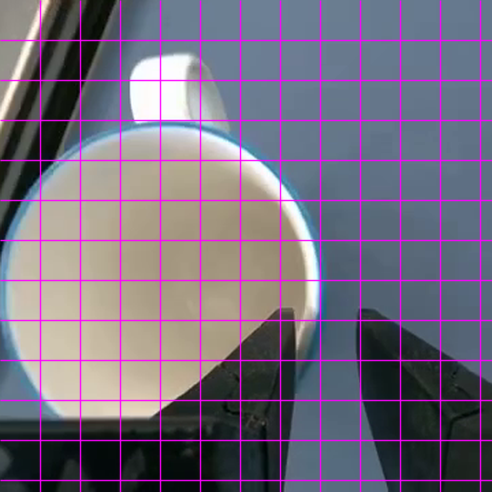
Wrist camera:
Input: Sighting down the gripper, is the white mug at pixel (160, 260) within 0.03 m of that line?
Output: no
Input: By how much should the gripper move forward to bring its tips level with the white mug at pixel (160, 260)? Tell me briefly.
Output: 0.04 m.
